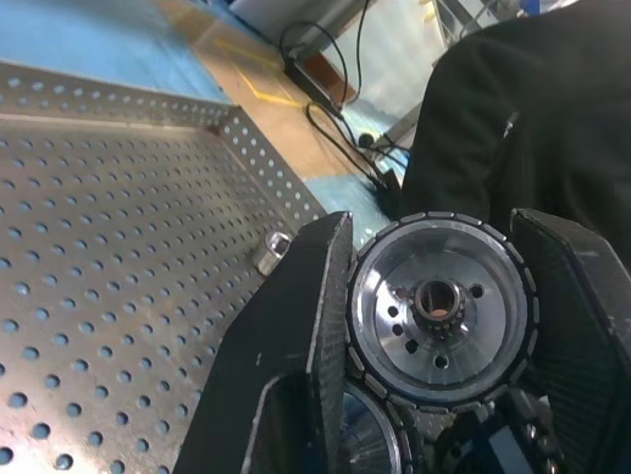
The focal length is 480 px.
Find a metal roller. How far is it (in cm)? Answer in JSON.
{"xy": [443, 314], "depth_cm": 9.2}
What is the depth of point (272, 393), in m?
0.061
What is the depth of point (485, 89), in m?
0.563
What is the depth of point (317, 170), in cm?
69.7
